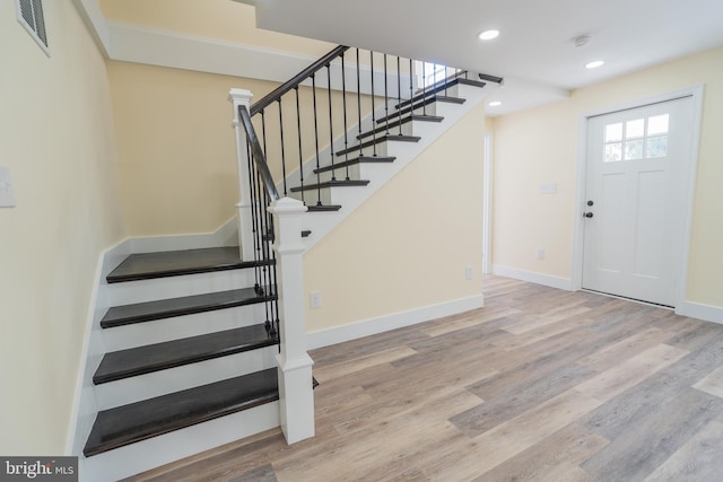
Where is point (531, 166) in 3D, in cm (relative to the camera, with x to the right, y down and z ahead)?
(221, -97, 431)

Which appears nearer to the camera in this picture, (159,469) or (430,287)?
(159,469)

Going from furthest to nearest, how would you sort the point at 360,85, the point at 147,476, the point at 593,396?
the point at 360,85, the point at 593,396, the point at 147,476

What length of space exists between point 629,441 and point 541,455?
46cm

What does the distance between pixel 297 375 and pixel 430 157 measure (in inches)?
87.2

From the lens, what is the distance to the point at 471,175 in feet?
10.7

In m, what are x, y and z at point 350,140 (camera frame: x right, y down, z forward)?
(-0.12, -1.08, 3.56)

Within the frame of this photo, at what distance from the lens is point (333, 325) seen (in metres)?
2.71

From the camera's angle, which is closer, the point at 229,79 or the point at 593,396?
the point at 593,396

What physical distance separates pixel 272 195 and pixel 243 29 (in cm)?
229

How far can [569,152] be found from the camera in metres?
3.86

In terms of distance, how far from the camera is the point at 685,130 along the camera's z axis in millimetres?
3008

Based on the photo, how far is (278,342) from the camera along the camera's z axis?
184cm

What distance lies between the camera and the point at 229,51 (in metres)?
2.90

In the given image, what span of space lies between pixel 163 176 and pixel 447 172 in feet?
8.29

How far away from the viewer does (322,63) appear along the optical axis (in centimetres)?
256

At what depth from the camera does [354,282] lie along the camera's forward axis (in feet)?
9.07

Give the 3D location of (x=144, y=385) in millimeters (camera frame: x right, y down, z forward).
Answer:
(-1050, 698, 1597)

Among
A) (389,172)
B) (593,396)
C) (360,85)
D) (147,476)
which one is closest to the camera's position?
(147,476)

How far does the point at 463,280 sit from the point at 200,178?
8.79 ft

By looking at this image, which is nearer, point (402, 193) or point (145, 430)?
point (145, 430)

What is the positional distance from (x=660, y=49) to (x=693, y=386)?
2.63 metres

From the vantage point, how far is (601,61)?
297 centimetres
